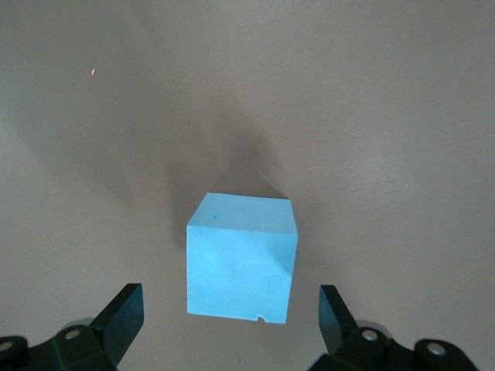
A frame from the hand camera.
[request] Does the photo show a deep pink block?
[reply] No
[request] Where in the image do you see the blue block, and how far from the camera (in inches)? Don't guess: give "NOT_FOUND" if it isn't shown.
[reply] 241,259, 6.5 in
